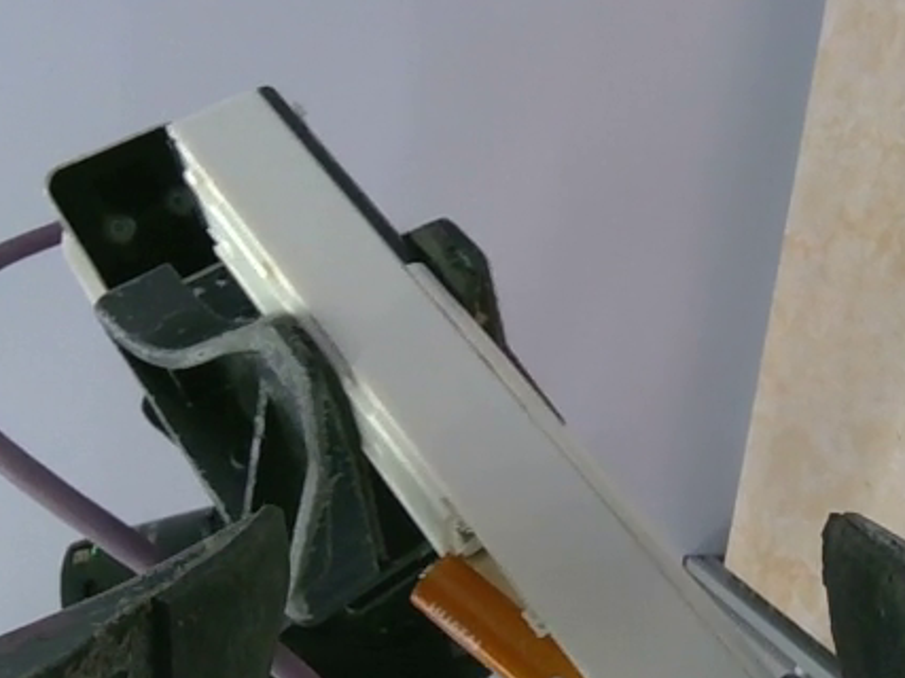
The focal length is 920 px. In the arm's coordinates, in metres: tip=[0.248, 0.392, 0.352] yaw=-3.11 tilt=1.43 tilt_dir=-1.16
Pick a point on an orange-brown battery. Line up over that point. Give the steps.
Orange-brown battery: pixel (463, 602)
Spot straight below the gripper: (554, 528)
Offset right in the picture ≈ -0.001 m
Offset up in the picture ≈ -0.012 m
Picture right, in the arm's axes = (cos(yaw), sin(yaw)) = (cos(-3.11), sin(-3.11)) = (-1.000, -0.032)
Picture up, in the arm's axes = (-sin(yaw), cos(yaw)) = (0.032, -1.000)
Move = offset right × picture right + offset up × picture up = -0.001 × (-1.000, -0.032) + (-0.012) × (0.032, -1.000) = (0.001, 0.012) m
Target = tip + move = (0.248, 0.392) + (0.001, 0.012) = (0.249, 0.404) m
Length of the move = √(0.001² + 0.012²) = 0.012 m
Lined up to begin with (within 0.02 m)? 0.012 < 0.02, so yes
